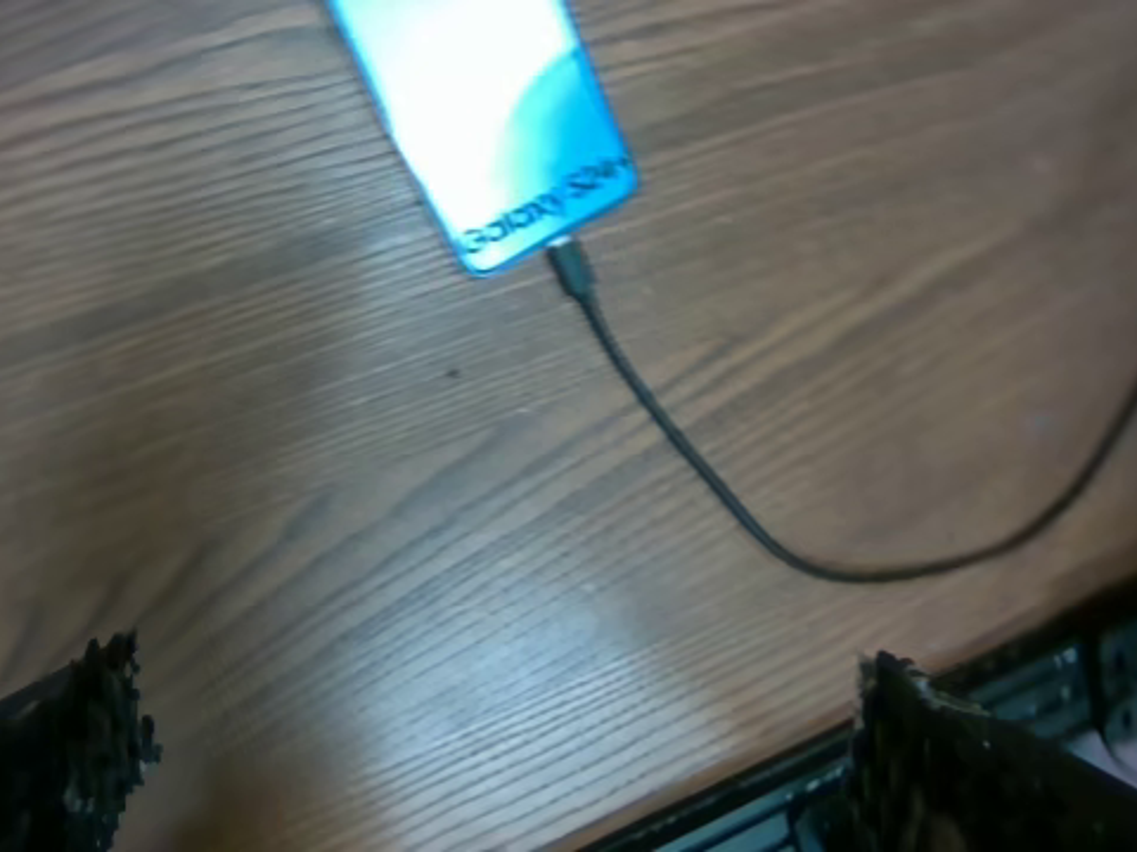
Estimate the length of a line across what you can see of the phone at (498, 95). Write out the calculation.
Actual size ≈ 7.6 cm
Edge pixels: (396, 143), (585, 55)
Size in pixels = sqrt((585 - 396)^2 + (143 - 55)^2) = 208 px
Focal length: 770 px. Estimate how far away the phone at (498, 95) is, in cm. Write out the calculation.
Distance from the camera = focal length * actual size / size in pixels = 770 * 7.6 / 208 = 28.1 cm
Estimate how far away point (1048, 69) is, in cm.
33.4
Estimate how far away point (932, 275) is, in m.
0.34
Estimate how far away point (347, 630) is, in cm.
31.2
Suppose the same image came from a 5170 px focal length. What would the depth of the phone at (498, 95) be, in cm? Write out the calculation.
Distance from the camera = focal length * actual size / size in pixels = 5170 * 7.6 / 208 = 188.9 cm
